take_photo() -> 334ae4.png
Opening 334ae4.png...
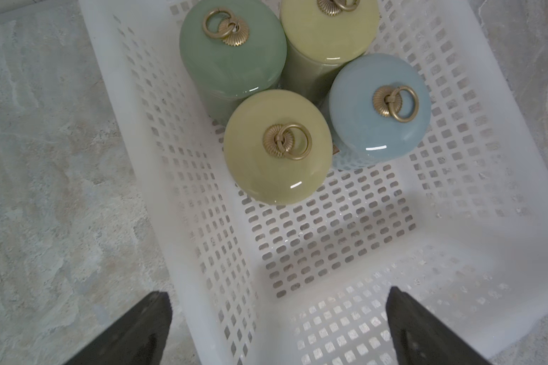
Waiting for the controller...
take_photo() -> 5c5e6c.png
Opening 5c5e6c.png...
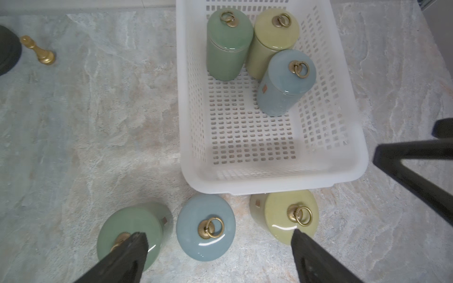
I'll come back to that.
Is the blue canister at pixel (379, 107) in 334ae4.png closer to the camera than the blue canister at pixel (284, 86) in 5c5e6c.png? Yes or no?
Yes
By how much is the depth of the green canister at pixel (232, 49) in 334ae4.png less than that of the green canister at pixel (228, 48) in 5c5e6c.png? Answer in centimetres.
9.1 cm
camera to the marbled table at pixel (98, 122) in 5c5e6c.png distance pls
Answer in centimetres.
Approximately 30.4 cm
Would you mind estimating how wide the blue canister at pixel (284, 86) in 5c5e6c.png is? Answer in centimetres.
Approximately 7.2 cm
